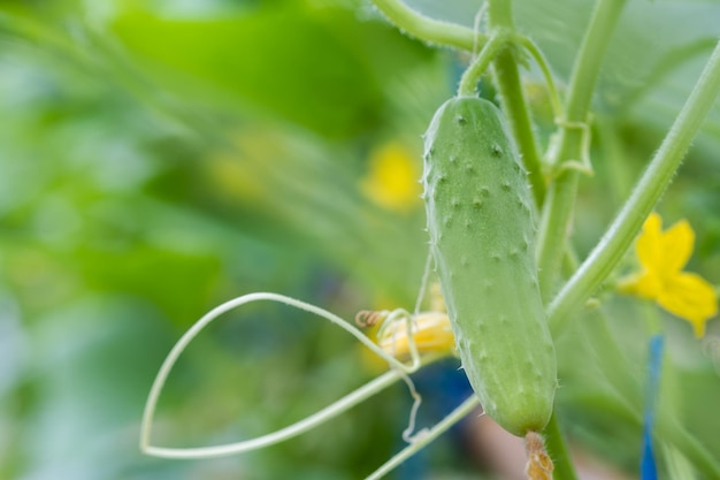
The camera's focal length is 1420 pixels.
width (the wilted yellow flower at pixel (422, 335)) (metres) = 0.012
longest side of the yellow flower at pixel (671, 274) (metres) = 0.040
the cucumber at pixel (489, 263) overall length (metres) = 0.085
